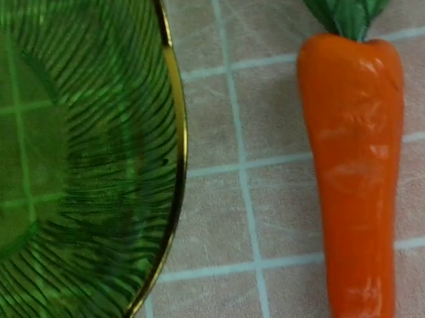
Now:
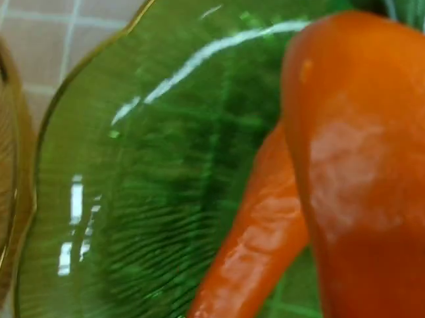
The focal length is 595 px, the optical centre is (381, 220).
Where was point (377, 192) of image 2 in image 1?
moved
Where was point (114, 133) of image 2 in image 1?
out of view
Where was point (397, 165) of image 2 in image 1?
moved
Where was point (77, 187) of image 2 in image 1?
out of view
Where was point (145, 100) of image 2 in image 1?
out of view
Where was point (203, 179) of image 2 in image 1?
out of view
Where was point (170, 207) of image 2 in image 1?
out of view
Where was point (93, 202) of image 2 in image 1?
out of view
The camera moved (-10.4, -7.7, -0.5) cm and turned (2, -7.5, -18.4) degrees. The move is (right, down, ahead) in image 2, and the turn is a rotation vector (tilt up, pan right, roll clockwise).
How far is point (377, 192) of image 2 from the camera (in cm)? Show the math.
Same point in image 1: it moved, so can't triangulate
Depth ~ 7.8 cm
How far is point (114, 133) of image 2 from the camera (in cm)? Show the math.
Same point in image 1: out of view, so can't triangulate
Depth ~ 22.7 cm
